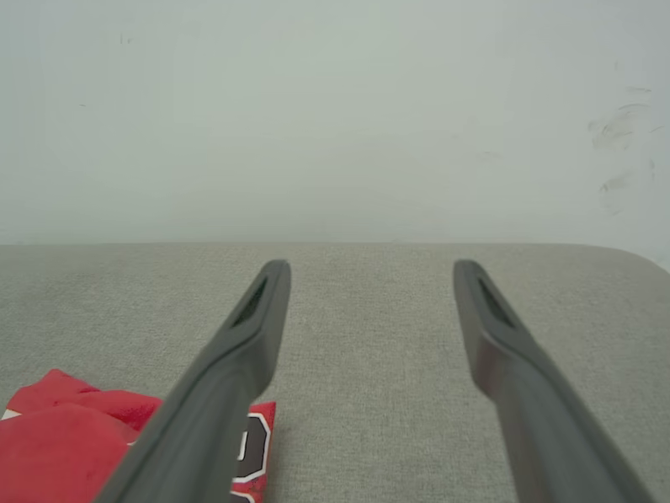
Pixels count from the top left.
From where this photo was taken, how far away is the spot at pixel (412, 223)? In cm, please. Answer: Close to 70.3cm.
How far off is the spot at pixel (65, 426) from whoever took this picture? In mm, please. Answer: It's 264mm away.
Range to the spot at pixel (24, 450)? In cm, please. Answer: Roughly 25.7cm from the viewpoint.
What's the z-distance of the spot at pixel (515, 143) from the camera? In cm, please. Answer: The spot at pixel (515, 143) sits about 61.0cm away.
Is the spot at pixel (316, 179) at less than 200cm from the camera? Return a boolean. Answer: true
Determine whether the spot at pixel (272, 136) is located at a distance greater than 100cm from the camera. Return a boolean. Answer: false
